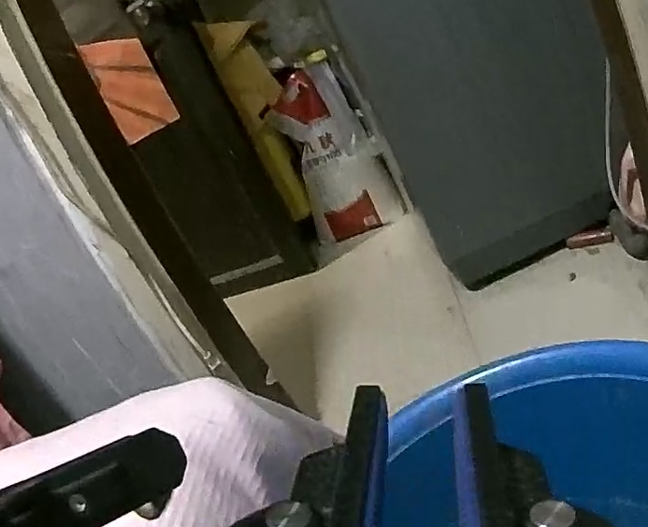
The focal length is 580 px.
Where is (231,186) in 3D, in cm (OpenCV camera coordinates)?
(-24.6, -20.0, 149.5)

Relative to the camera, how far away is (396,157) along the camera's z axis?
0.998m

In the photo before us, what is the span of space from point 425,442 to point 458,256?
803mm

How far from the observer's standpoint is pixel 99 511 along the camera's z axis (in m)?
0.135

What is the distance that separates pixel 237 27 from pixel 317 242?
65.6 cm

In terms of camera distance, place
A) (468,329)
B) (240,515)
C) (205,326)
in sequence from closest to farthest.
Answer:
(240,515)
(205,326)
(468,329)

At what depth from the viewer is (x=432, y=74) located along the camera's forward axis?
0.931 m

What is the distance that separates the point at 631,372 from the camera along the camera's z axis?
0.914ft

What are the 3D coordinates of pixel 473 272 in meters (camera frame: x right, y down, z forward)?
(0.299, 0.019, 1.125)

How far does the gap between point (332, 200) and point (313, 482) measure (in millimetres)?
1526

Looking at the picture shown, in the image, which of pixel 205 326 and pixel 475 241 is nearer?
pixel 205 326

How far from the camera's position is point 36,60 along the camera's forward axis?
0.626m

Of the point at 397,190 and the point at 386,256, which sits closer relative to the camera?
the point at 386,256

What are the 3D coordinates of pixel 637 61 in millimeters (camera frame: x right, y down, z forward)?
(378, -253, 599)

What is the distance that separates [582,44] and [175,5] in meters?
0.996

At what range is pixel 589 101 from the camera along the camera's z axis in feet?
3.100

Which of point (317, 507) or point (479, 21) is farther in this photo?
point (479, 21)

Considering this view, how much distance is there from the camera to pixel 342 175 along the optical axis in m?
1.573

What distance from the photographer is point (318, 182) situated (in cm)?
159.3

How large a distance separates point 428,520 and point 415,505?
18 mm

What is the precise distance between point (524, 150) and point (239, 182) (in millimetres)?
766

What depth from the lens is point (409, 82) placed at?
0.937 m

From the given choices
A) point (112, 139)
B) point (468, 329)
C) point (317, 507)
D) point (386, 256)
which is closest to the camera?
point (317, 507)
